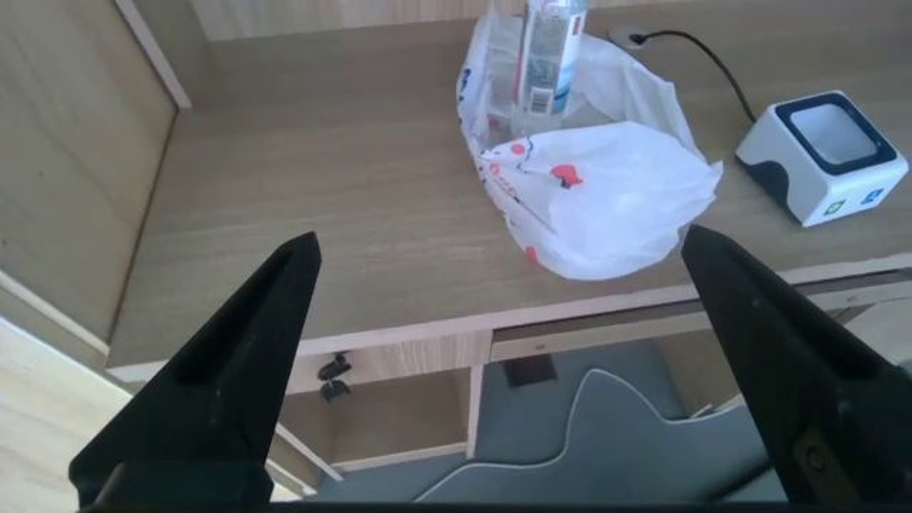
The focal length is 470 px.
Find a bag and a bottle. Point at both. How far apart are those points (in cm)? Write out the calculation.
Bag: at (600, 184), depth: about 34.2 cm
Bottle: at (536, 107), depth: about 47.3 cm
Difference in the image plane: about 10.6 cm
Depth difference = 47.3 - 34.2 = 13.1 cm
Total distance = sqrt(difference in the image plane^2 + depth difference^2) = sqrt(10.6^2 + 13.1^2) = 16.9 cm
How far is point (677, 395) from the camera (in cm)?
108.5
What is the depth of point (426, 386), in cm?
95.3
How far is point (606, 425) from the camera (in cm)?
104.8
